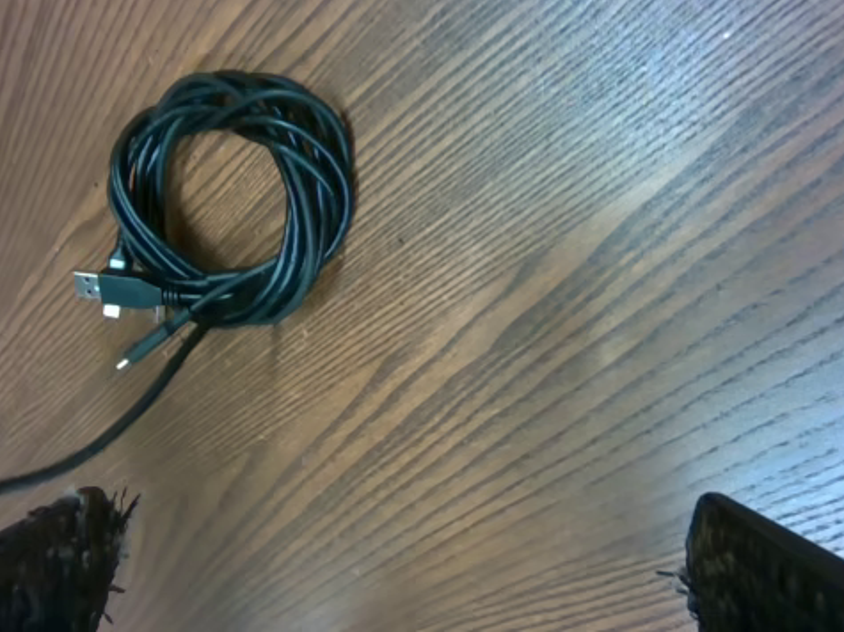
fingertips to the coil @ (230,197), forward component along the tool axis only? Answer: 7.5in
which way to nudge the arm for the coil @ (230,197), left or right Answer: left
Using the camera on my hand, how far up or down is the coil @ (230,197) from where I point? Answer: up: 0.3in
